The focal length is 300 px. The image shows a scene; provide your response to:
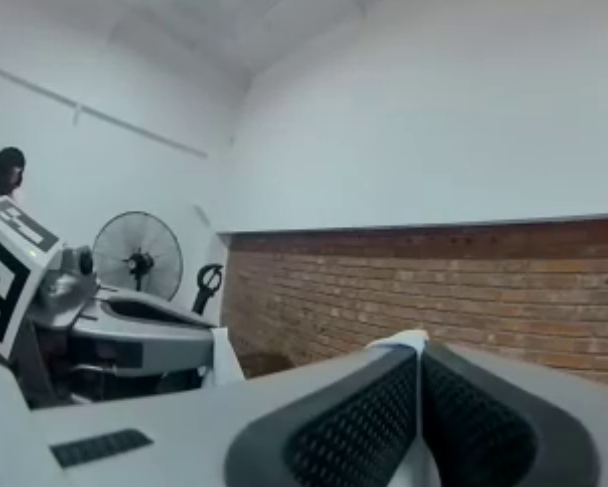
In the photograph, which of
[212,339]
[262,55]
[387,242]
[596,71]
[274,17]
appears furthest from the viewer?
[262,55]

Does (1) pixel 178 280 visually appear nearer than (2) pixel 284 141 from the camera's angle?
No

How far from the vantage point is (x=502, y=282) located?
1.040 m

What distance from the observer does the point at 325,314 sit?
1879 millimetres

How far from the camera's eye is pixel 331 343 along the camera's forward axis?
5.938 ft

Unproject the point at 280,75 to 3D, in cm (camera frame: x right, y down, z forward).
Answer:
(-29.3, -152.9, 268.2)

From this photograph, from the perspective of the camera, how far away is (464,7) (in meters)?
1.171

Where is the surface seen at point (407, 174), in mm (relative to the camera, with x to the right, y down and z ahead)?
(466, -321, 1331)

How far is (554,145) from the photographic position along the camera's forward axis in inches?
31.10

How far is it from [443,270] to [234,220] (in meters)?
1.964

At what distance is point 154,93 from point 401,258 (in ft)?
9.131

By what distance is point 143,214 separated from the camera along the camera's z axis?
101.57 inches

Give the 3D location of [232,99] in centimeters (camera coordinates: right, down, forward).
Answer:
(-83.6, -149.8, 321.3)

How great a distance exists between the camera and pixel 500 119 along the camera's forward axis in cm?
97.5

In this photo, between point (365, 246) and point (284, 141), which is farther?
point (284, 141)

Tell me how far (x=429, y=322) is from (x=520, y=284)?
45.6 cm

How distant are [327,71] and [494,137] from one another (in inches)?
58.94

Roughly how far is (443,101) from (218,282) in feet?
5.492

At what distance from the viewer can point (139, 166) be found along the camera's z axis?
2.808 meters

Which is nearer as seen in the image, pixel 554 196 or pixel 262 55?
pixel 554 196

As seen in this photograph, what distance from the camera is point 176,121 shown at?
2947mm

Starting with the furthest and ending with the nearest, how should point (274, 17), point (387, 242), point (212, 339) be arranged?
point (274, 17) → point (387, 242) → point (212, 339)

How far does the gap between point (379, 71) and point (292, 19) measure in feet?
3.929
